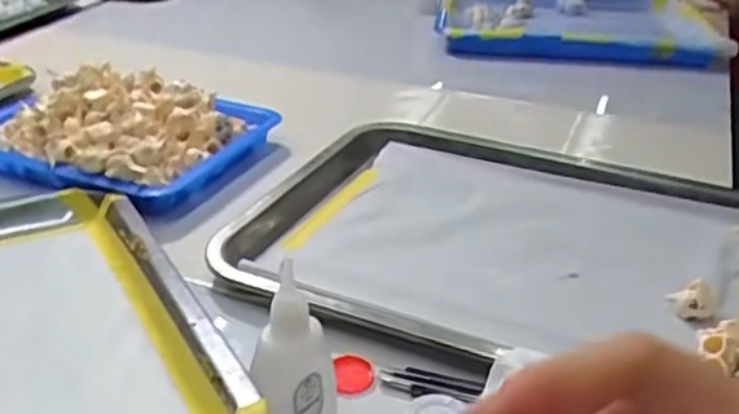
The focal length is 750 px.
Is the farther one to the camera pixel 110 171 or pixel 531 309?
pixel 110 171

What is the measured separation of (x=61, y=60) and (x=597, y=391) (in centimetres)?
93.4

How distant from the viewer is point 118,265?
1.454ft

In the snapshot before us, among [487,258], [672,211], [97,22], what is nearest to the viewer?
[487,258]

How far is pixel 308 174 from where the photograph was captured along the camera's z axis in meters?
0.555

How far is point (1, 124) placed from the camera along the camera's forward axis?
0.607 meters

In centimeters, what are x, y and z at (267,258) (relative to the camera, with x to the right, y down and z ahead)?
(-6.5, 3.3, 47.9)

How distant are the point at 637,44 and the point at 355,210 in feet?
1.676

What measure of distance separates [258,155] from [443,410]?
0.353 metres

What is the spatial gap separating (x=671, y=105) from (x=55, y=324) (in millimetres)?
734

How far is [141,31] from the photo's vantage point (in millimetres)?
1047

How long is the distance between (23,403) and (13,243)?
190 mm

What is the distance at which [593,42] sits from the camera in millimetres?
829

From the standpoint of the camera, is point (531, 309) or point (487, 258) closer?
point (531, 309)

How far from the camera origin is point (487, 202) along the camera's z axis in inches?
21.75

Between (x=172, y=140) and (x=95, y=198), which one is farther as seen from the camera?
(x=172, y=140)

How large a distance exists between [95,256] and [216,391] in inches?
7.67

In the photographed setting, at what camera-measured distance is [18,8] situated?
2.913 ft

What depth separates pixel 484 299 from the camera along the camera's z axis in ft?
1.475

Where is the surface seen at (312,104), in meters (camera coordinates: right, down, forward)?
(-0.063, -0.114, 0.837)

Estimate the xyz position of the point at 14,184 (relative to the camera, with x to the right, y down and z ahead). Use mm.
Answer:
(-266, -17, 565)

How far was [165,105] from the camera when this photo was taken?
604mm

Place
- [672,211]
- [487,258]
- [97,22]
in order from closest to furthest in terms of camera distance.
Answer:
1. [487,258]
2. [672,211]
3. [97,22]
